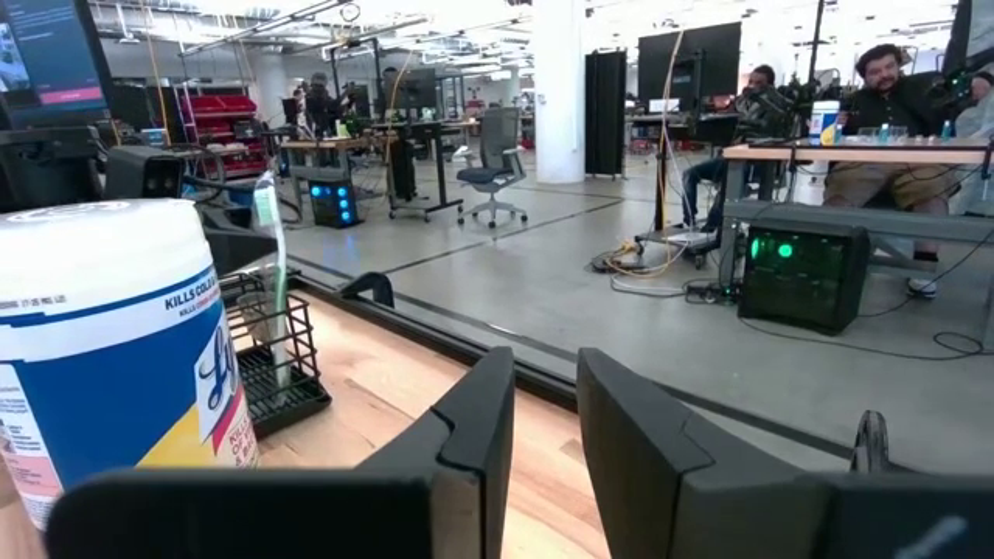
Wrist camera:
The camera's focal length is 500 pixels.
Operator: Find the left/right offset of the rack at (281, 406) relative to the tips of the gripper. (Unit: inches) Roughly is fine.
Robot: left: 8 inches
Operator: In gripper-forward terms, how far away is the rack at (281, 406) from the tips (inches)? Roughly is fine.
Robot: 11 inches
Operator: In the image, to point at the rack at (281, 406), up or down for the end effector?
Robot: down
